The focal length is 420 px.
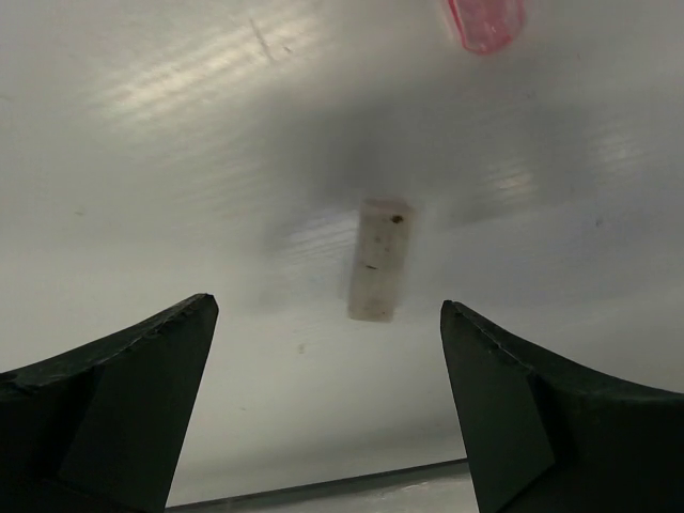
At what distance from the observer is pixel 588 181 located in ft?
0.529

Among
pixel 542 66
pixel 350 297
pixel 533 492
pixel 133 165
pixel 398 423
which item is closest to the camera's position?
pixel 533 492

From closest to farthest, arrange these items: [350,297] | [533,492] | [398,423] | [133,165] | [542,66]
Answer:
[533,492] → [542,66] → [133,165] → [350,297] → [398,423]

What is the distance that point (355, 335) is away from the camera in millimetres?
204

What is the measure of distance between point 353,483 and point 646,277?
7.87 inches

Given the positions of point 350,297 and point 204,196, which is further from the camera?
point 350,297

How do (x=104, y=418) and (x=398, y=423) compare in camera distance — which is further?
(x=398, y=423)

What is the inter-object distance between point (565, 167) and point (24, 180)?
0.217 meters

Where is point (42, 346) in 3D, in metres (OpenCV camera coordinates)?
(-0.157, 0.045, 0.217)

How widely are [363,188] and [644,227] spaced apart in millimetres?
116

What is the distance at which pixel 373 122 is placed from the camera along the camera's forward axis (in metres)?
0.154

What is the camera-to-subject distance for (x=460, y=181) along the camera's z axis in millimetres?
164

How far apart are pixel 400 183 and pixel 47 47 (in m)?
0.136

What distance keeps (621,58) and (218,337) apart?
0.201m

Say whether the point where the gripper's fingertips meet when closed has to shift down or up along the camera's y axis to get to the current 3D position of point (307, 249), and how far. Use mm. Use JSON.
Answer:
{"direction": "up", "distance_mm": 21}

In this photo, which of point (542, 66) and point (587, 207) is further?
point (587, 207)

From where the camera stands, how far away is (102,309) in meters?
0.204

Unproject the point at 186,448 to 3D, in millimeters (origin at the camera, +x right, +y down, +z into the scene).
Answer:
(-95, 114, 254)

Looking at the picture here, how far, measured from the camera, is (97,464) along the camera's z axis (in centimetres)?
8.1

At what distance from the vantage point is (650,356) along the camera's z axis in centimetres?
20.3

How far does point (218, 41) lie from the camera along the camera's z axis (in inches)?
5.63

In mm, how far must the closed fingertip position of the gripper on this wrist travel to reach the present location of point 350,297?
44

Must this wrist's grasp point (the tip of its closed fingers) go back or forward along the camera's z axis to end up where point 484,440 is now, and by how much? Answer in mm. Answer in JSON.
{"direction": "back", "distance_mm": 47}

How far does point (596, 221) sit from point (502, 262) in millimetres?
40

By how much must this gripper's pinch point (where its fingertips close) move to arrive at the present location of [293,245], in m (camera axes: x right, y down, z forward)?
(-0.015, -0.023, 0.031)

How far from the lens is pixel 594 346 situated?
20.1 centimetres

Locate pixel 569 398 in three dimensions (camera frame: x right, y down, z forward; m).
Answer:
(0.036, 0.022, 0.065)
